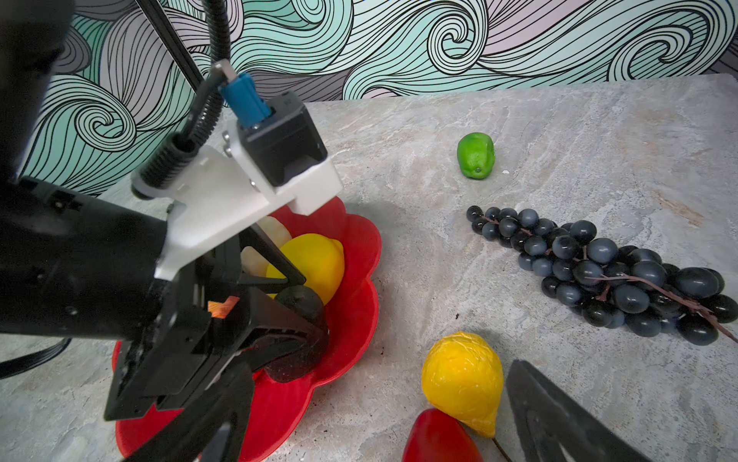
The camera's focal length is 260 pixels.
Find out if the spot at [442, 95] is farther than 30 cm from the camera yep
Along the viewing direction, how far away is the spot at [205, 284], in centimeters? Close to 12.2 cm.
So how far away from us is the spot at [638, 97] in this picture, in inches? Roughly 16.1 in.
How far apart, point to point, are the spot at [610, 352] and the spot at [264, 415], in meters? Roughly 0.270 m in a straight line.
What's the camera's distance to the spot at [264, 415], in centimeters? Maybe 19.7 cm.
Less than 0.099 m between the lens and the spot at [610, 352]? nope
